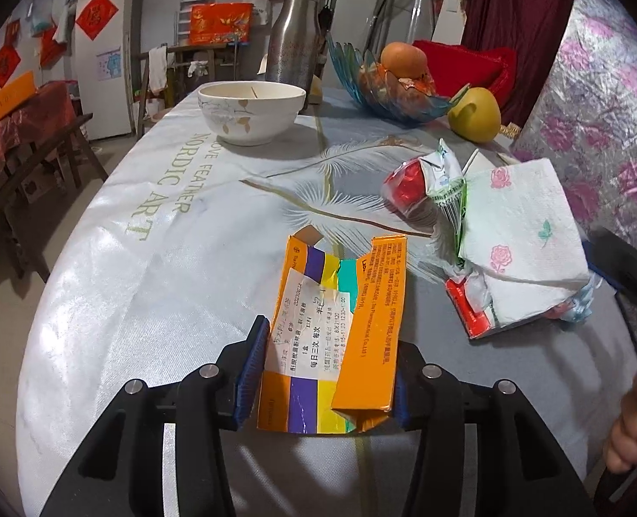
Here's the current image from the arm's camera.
<question>please estimate depth for the surface at 273,118
I need it in centimetres.</question>
<answer>About 22.0cm</answer>
<question>How far are the surface at 466,253 and the surface at 288,132 from each other, in centimetres?</question>
<answer>About 24.4cm</answer>
<question>Which one is less deep in the scene, the yellow pear seen at 474,115 or the steel bottle seen at 291,38?</question>
<answer>The steel bottle</answer>
<question>In the actual world, the steel bottle seen at 291,38 is how far from the table seen at 148,238, in centimetres?</question>
<answer>About 31.9cm</answer>
<question>What's the length of the vector from the white bowl seen at 250,110 to the rose-printed paper napkin seen at 518,234, in centimetres?</question>
<answer>About 23.3cm</answer>
<question>Check which of the white bowl seen at 250,110 and the rose-printed paper napkin seen at 518,234 is farther from the camera.</question>
<answer>The white bowl</answer>
<question>Give the 3D distance separating the yellow pear seen at 474,115 and the surface at 318,449. I need it in centimetres.</question>
<answer>About 57.9cm</answer>
